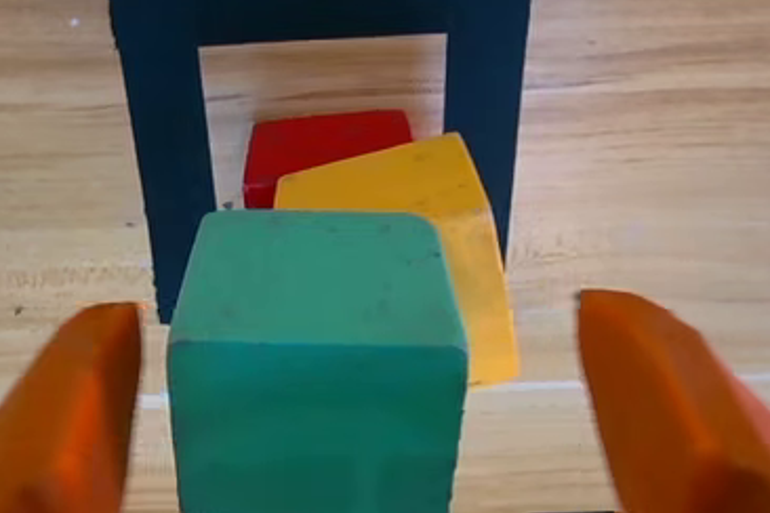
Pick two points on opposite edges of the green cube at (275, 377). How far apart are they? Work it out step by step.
Physical size: about 3.9 cm
Edge pixels: (169, 381), (468, 371)
Size in pixels = sqrt((468 - 169)^2 + (381 - 371)^2) = 299 px
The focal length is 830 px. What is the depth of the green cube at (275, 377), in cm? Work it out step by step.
Distance = focal length * physical size / size in pixels = 830 * 3.9 / 299 = 10.8 cm
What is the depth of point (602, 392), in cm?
12.7
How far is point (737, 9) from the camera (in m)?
0.203
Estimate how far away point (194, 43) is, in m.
0.207
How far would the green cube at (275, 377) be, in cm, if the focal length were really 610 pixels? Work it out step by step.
Distance = focal length * physical size / size in pixels = 610 * 3.9 / 299 = 8.0 cm
